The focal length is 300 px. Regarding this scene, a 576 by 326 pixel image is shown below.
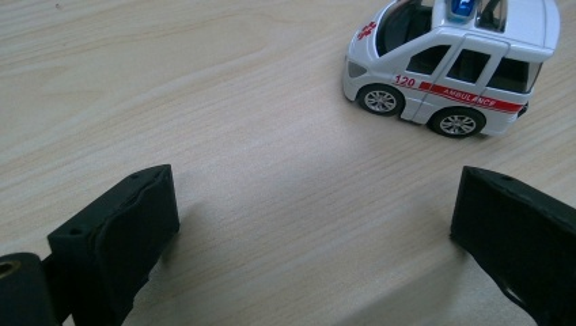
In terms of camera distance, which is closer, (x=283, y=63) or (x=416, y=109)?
(x=416, y=109)

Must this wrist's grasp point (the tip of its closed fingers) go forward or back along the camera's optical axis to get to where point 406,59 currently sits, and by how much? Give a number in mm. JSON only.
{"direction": "back", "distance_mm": 18}

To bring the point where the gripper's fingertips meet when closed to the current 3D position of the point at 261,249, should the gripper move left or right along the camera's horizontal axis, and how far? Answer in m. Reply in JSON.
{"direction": "left", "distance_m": 0.018}

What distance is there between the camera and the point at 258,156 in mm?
112

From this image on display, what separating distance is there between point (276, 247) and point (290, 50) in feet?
0.286

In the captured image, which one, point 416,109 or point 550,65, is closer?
point 416,109

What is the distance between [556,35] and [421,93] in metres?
0.037

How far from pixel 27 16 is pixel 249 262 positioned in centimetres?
16.6

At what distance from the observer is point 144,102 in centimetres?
12.3

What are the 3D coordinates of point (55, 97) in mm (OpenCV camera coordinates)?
(-100, -28, 125)

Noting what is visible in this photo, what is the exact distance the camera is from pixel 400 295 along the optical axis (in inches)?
3.56

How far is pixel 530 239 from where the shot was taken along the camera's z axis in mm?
64

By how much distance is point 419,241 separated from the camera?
0.319 feet

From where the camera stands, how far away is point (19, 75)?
130 millimetres

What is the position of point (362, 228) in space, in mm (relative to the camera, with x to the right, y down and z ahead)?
(25, 22, 100)

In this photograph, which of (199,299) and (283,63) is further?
(283,63)

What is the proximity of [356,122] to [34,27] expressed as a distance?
16.1 cm

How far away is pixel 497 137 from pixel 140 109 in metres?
0.143

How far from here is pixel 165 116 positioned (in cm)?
12.0

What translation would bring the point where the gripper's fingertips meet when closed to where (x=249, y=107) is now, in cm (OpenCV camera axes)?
(-2.6, -3.0, 0.8)

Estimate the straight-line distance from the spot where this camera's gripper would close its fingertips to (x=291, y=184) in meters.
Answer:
0.011

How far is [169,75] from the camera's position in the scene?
0.129m

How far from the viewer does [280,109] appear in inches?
4.75

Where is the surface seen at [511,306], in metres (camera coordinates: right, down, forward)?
(0.068, 0.043, 0.089)

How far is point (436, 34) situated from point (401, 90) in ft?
0.071
